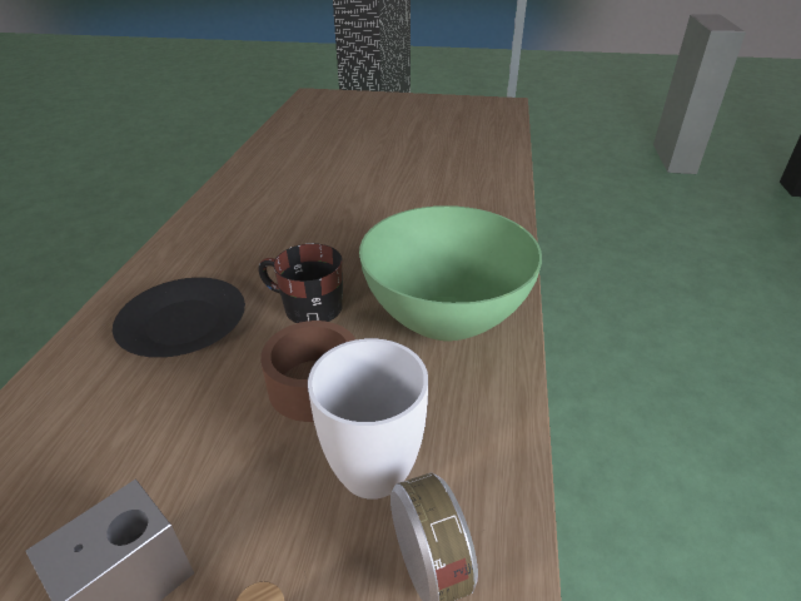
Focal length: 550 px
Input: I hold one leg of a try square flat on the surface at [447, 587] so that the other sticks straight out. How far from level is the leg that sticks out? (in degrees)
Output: 15°
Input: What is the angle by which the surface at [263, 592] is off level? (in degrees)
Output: 0°
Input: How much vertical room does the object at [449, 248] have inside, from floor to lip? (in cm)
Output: 9 cm
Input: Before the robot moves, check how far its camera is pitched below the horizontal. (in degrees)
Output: 38°
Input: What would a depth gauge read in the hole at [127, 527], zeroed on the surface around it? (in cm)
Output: 3 cm
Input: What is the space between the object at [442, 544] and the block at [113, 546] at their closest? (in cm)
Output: 15 cm
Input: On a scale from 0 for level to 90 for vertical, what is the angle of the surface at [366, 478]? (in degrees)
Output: 81°
